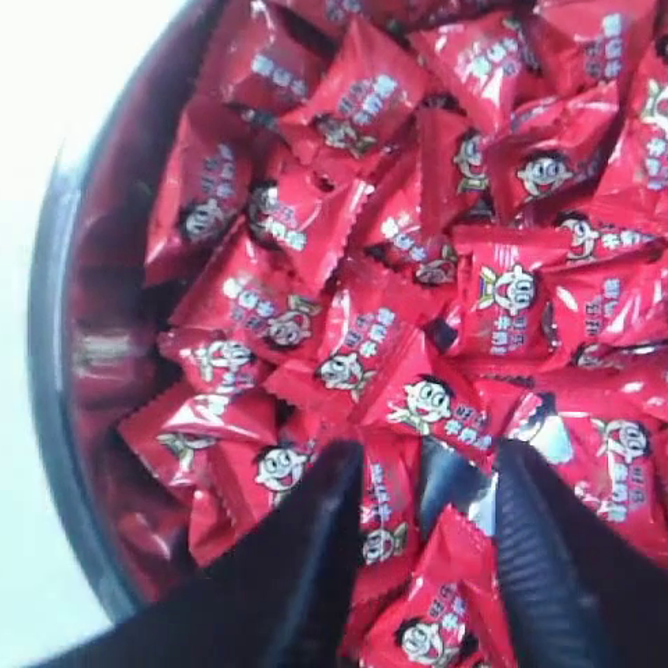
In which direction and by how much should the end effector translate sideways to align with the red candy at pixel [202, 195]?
I'd say 5.3 cm to the left.
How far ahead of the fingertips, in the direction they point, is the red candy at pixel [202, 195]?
The red candy at pixel [202, 195]: 6.0 cm.
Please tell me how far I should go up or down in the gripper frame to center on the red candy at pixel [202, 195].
Move the gripper 3.9 cm up.
